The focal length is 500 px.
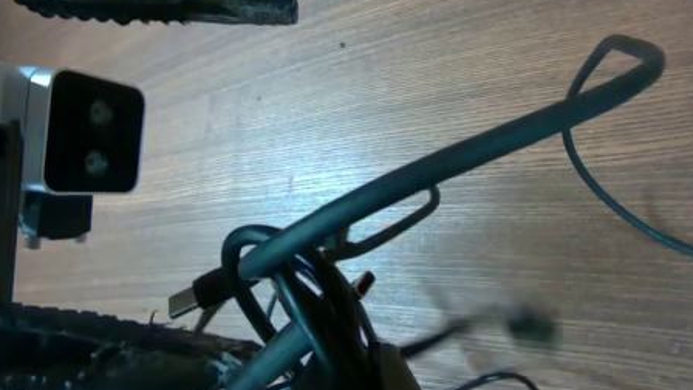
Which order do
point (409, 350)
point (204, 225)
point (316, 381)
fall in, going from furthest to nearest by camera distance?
1. point (204, 225)
2. point (409, 350)
3. point (316, 381)

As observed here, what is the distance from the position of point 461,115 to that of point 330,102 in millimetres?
109

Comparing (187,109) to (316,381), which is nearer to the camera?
(316,381)

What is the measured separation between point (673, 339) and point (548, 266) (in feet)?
0.219

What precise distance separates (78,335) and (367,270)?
22.8 cm

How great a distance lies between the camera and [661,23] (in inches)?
10.45

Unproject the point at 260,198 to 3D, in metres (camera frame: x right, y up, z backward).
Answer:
(-0.069, -0.003, -0.406)

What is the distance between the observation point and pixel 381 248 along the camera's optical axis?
0.336 meters

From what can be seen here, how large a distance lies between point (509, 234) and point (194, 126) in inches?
12.22

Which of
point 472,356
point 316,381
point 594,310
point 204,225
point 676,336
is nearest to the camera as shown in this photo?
point 316,381

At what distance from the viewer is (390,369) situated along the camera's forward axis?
7.9 centimetres

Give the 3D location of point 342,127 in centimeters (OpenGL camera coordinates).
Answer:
(-0.3, 5.0, -37.3)

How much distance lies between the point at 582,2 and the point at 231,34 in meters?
0.306

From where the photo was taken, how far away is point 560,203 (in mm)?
277

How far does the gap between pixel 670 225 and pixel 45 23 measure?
2.549ft

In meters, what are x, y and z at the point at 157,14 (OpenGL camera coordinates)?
(-0.047, 0.045, -0.124)

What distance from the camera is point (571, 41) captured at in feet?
0.955

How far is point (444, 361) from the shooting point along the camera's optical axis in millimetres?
297

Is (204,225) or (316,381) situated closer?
(316,381)

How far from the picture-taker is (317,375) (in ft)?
0.254

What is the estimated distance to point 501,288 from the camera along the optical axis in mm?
287

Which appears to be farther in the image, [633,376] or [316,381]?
[633,376]

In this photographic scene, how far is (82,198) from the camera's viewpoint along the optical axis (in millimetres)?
179
